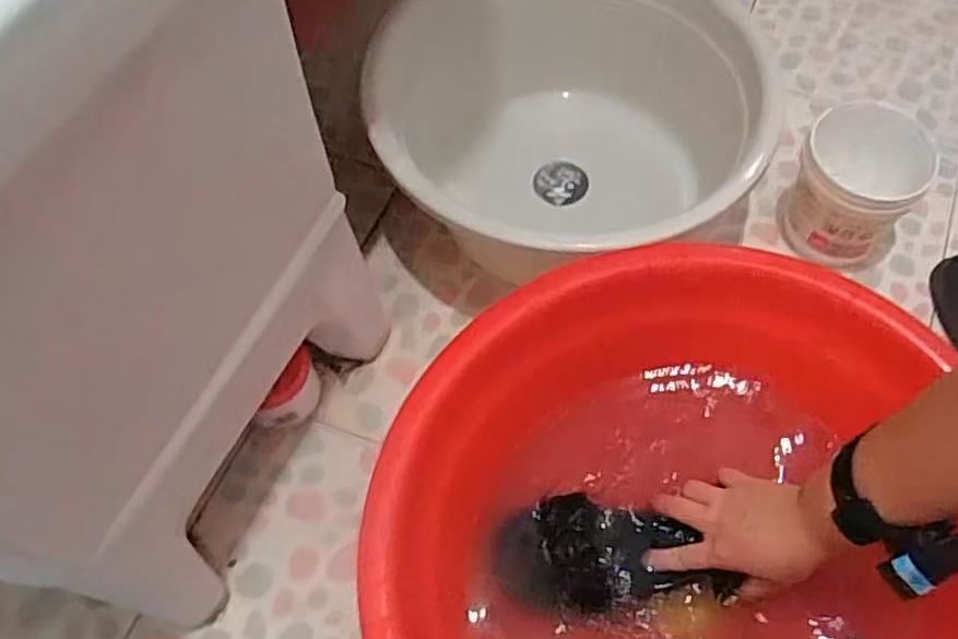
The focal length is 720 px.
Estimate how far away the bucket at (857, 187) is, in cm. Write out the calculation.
Opposite edges: (890, 106), (827, 266)
Actual size ≈ 18.2 cm
Apparent size = √((890 - 827)² + (266 - 106)²) = 172 px
Distance from the camera = focal length · actual size / apparent size = 720 · 18.2 / 172 = 76.2 cm
